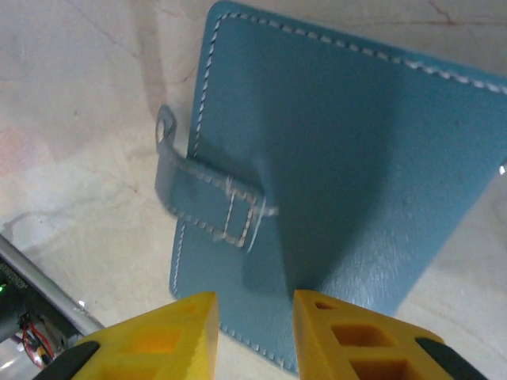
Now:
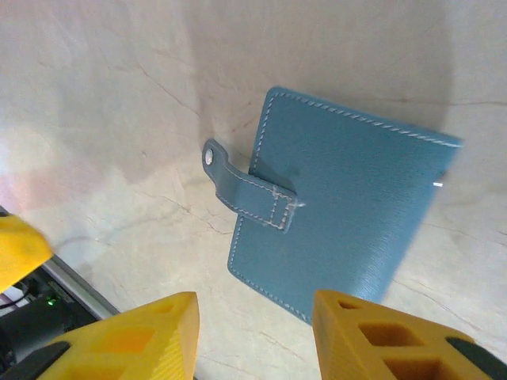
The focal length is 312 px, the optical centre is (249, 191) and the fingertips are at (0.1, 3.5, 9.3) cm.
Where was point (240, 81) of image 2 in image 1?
[190, 3]
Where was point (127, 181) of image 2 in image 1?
[61, 151]
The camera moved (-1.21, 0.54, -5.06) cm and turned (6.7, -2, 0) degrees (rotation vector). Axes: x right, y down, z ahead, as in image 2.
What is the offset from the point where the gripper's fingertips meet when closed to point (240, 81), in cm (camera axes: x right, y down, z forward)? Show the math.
In image 1: (190, 3)
Lens distortion: small
With the camera's turn undone = (190, 3) rotated by (-6.7, 2, 0) degrees = (204, 51)
Shift in x = 204 − 240 = -36 px
Pixels from centre = 204 − 249 = -45 px
Depth = (focal length × move right − pixels from centre × move ahead) / shift = (312 × (-1.21) − (-45) × (-5.06)) / (-36) = (-377.52 − 227.7) / (-36) = -605.22 / (-36) = 16.8 cm
Right of the camera = (x − centre x) × depth / focal length = (240 − 249) × 16.8 / 312 = -0.5 cm
Down from the camera = (y − centre y) × depth / focal length = (81 − 191) × 16.8 / 312 = -5.9 cm
Offset = (right, down, depth) − fingertips = (-0.5, -5.9, 16.8) − (0.1, 3.5, 9.3) = (-0.6, -9.4, 7.5) cm
Between the fingers? no
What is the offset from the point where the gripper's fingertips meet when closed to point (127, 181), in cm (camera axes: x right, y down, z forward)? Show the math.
In image 1: (61, 151)
Lens distortion: small
With the camera's turn undone = (61, 151) rotated by (-6.7, 2, 0) degrees = (77, 188)
Shift in x = 77 − 127 = -50 px
Pixels from centre = 77 − 249 = -172 px
Depth = (focal length × move right − pixels from centre × move ahead) / shift = (312 × (-1.21) − (-172) × (-5.06)) / (-50) = (-377.52 − 870.32) / (-50) = -1247.84 / (-50) = 25.0 cm
Right of the camera = (x − centre x) × depth / focal length = (127 − 249) × 25.0 / 312 = -9.8 cm
Down from the camera = (y − centre y) × depth / focal length = (181 − 191) × 25.0 / 312 = -0.8 cm
Offset = (right, down, depth) − fingertips = (-9.8, -0.8, 25.0) − (0.1, 3.5, 9.3) = (-9.9, -4.3, 15.7) cm
Between the fingers? no
